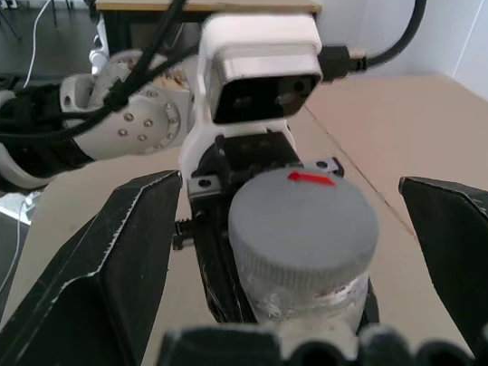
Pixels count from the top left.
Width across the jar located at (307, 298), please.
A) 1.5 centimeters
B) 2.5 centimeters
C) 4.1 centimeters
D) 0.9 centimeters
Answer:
C
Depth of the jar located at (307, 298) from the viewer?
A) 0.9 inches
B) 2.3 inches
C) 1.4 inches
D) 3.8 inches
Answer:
D
